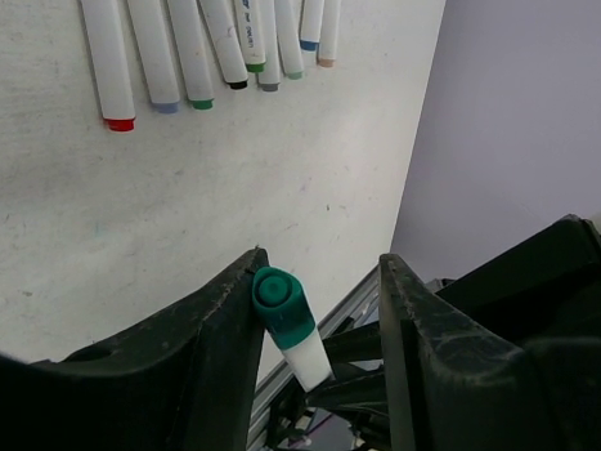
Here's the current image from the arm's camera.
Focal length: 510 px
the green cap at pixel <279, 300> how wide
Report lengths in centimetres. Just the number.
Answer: 1.2
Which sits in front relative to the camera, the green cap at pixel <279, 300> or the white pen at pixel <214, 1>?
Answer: green cap
